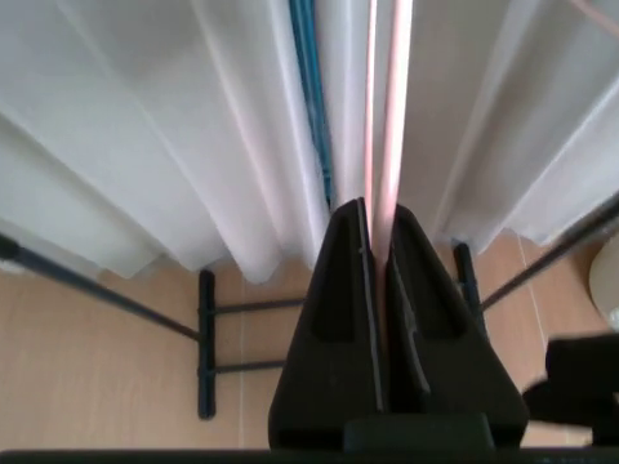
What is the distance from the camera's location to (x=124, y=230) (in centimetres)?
106.6

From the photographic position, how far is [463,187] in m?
0.981

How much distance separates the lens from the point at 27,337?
1280 millimetres

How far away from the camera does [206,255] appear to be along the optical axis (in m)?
1.208

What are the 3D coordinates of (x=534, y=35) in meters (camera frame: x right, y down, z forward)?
(0.310, -0.272, 0.559)

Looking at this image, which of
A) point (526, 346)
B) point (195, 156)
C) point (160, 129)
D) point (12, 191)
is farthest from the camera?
point (526, 346)

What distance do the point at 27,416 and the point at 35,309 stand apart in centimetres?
30.1

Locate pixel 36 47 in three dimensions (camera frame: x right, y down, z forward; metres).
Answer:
(-0.314, -0.214, 0.509)

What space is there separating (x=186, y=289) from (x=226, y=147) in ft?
2.278

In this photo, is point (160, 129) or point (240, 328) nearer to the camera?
point (160, 129)

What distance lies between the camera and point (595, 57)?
1.736 ft

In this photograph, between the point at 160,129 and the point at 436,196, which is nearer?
the point at 160,129

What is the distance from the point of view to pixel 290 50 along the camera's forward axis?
482 millimetres

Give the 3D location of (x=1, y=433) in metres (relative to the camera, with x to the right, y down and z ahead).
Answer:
(-0.815, 0.538, 1.175)

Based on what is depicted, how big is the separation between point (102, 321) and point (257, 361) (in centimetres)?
48.3

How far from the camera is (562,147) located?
2.236ft

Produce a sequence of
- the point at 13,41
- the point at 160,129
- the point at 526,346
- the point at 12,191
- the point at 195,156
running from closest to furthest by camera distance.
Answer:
the point at 13,41
the point at 160,129
the point at 195,156
the point at 12,191
the point at 526,346

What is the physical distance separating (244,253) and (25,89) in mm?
569

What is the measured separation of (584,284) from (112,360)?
54.26 inches

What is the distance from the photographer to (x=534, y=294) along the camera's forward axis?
3.870 feet

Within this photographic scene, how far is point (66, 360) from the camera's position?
124.2 centimetres

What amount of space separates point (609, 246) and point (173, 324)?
1.132m
